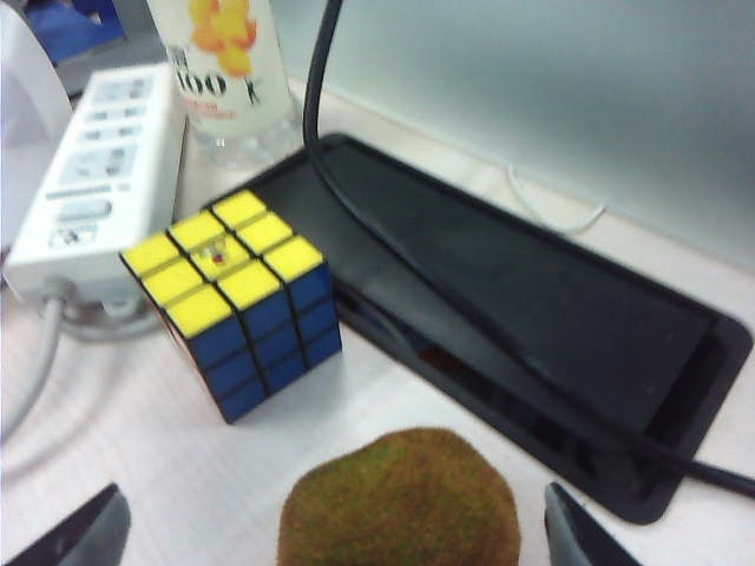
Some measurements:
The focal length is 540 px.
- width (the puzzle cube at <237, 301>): 5.7 centimetres
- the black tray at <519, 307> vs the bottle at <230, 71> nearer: The black tray
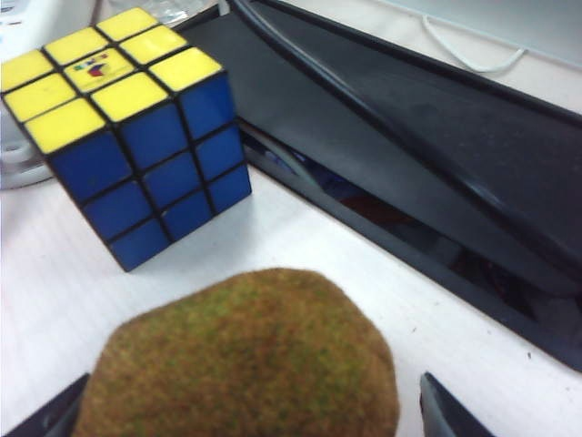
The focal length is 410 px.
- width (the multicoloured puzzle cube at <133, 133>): 5.5 centimetres
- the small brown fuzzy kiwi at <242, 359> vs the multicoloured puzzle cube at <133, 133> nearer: The small brown fuzzy kiwi
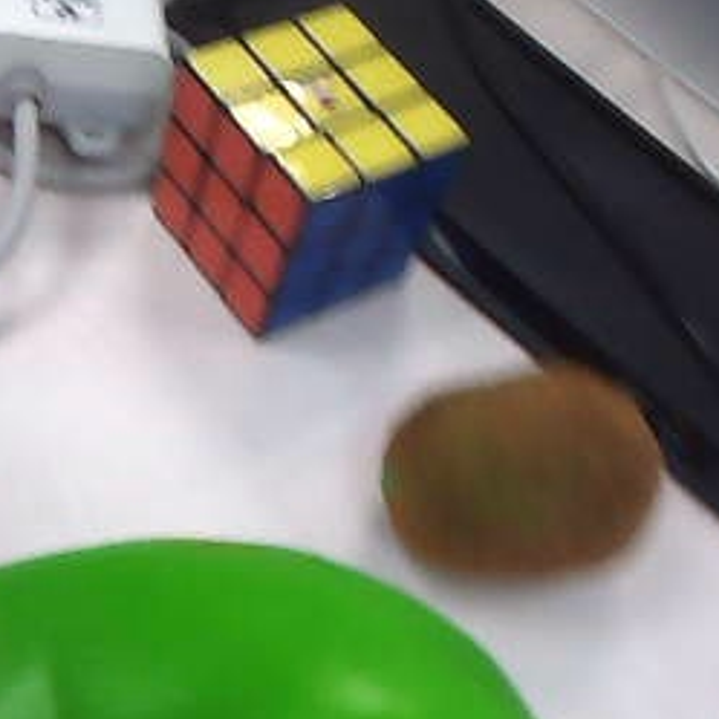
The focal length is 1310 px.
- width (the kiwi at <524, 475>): 6.7 centimetres
